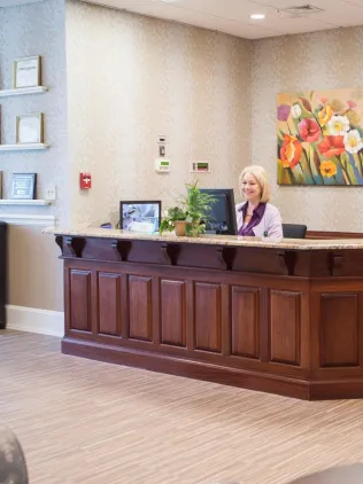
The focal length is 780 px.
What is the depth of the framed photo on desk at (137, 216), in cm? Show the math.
Endpoints: (119, 217), (161, 217)
Physical size ≈ 37.7 cm
Size in the image = 161 - 119 = 42 px
Depth = focal length * physical size / size in the image = 780 * 37.7 / 42 = 700.1 cm
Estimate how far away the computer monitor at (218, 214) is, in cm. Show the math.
Endpoints: (218, 188), (218, 234)
Physical size ≈ 32.9 cm
Size in the image = 234 - 188 = 46 px
Depth = focal length * physical size / size in the image = 780 * 32.9 / 46 = 557.9 cm
